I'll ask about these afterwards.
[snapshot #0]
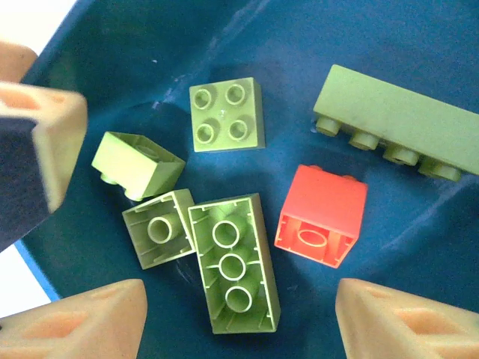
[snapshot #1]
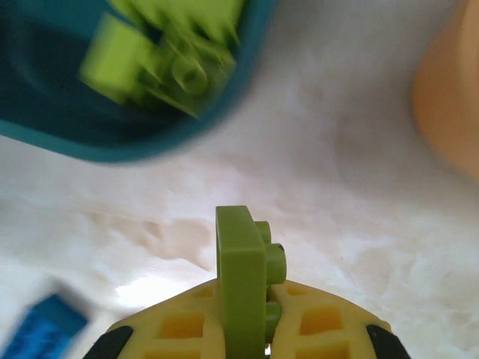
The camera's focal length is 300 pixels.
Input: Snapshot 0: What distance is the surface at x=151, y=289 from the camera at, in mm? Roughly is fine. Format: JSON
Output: {"estimate_mm": 148}
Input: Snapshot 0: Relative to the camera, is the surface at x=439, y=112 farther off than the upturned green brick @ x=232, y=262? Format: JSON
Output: {"estimate": false}
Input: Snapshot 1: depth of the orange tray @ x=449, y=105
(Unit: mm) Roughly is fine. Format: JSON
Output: {"estimate_mm": 98}
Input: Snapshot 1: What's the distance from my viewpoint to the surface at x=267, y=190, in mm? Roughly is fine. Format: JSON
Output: {"estimate_mm": 158}
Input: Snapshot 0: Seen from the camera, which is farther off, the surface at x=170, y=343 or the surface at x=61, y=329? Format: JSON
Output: {"estimate": "surface at x=170, y=343"}
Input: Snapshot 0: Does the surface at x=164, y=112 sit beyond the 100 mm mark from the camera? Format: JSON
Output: {"estimate": true}
